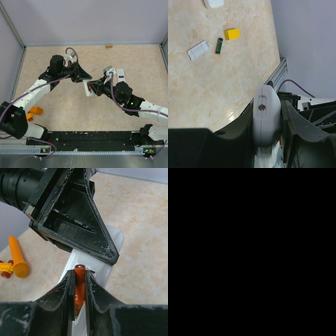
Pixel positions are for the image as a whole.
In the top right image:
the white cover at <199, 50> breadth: 2.3 cm
